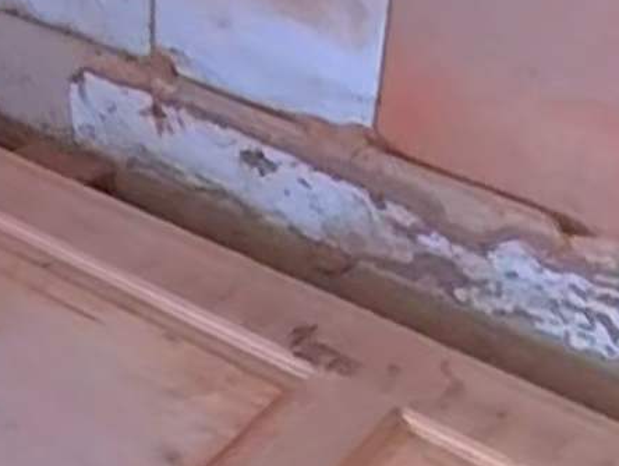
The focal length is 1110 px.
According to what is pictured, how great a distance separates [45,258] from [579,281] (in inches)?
22.04

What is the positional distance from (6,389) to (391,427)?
35.1 cm

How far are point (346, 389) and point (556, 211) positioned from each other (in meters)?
0.293

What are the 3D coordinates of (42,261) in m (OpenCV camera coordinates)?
(-0.283, 0.030, 1.178)

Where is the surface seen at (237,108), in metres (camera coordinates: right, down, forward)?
(-0.087, -0.150, 1.328)

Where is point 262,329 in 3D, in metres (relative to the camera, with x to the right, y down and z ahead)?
(-0.046, 0.093, 1.090)

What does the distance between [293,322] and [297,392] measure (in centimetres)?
8.5

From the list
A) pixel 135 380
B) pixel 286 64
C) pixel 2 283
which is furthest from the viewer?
pixel 286 64

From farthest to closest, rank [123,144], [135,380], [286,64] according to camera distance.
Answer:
[123,144] > [286,64] > [135,380]

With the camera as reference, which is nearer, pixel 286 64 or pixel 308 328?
pixel 308 328

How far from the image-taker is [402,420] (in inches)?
39.52

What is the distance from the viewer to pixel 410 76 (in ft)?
3.941

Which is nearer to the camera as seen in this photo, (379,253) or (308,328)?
(308,328)

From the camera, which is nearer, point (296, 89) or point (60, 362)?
point (60, 362)

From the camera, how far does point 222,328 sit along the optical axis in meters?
1.084

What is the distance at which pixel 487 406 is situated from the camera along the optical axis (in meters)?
1.011

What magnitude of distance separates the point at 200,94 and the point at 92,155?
0.801 ft

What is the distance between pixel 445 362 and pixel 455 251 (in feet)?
0.612

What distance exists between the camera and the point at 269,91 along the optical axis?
132.6 centimetres

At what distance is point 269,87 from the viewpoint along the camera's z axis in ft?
4.346

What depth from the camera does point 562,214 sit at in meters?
1.142

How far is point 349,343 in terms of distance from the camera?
1085mm

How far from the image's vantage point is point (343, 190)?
129.1 cm
